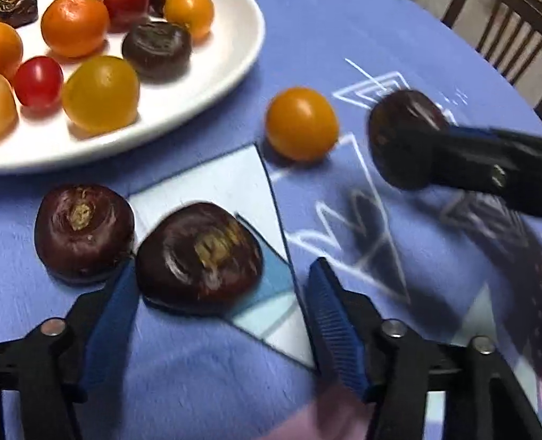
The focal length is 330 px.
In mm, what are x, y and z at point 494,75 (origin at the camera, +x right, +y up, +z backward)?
(281, 160, -301)

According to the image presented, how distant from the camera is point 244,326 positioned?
12.0 centimetres

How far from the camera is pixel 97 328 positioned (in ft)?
0.245

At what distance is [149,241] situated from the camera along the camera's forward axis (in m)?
0.107

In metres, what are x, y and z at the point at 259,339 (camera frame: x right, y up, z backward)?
(-0.003, -0.046, -0.119)

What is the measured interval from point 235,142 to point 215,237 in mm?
67

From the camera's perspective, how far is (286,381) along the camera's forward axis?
0.369 feet

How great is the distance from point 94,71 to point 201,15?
93mm

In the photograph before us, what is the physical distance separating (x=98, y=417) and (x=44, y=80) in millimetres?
153

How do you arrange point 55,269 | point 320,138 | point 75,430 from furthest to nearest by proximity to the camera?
1. point 320,138
2. point 55,269
3. point 75,430

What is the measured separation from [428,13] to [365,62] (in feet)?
0.761

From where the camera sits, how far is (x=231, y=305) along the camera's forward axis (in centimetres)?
10.9

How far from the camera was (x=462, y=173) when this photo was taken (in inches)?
3.56

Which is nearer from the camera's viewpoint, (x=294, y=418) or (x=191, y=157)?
(x=294, y=418)

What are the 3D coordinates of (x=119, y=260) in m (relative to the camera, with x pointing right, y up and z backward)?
(-0.054, -0.016, -0.109)

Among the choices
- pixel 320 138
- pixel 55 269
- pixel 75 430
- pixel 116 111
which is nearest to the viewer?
pixel 75 430

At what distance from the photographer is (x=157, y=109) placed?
0.152m

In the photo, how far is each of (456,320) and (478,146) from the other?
0.094m

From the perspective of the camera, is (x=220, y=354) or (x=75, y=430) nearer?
(x=75, y=430)

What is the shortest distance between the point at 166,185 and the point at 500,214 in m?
0.211

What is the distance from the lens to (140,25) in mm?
153

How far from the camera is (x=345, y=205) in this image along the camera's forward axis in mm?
161

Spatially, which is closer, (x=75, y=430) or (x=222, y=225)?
(x=75, y=430)
